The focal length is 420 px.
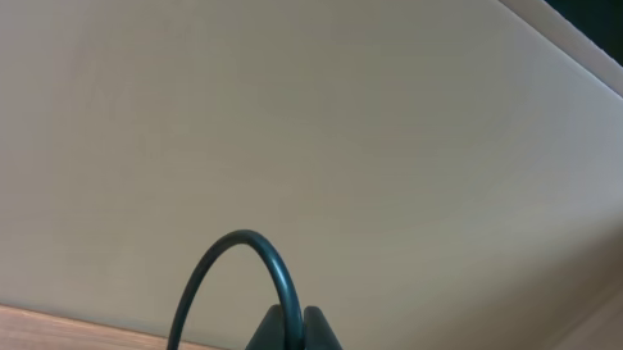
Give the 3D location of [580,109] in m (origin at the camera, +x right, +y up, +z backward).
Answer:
(0.426, 0.104, -0.668)

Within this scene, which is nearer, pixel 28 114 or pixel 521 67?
pixel 28 114

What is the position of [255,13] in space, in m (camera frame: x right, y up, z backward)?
(-0.067, 0.194, -0.498)

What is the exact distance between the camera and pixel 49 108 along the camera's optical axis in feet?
1.663

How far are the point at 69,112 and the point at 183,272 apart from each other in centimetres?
31.0

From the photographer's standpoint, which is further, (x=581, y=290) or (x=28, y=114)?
(x=581, y=290)

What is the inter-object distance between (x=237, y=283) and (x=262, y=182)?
21.1cm

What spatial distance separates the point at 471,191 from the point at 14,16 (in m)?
0.687

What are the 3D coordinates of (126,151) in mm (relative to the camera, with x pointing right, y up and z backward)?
(-252, 31, -557)

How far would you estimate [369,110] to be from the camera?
596mm

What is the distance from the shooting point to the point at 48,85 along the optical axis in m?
0.493

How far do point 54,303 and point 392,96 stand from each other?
0.634m

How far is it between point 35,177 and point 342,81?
43.7cm

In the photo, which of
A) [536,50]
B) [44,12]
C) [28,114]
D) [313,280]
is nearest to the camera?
[44,12]

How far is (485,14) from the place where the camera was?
1.822 feet

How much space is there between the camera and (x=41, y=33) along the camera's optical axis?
0.463 metres

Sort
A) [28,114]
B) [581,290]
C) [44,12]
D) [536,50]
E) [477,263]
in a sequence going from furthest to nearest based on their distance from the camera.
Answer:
[581,290]
[477,263]
[536,50]
[28,114]
[44,12]

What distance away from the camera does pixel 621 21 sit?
56.71 inches

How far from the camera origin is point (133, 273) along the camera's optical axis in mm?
667

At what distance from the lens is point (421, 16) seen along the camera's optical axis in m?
0.539

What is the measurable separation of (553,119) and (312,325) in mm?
711

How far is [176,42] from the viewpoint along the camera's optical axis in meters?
0.496
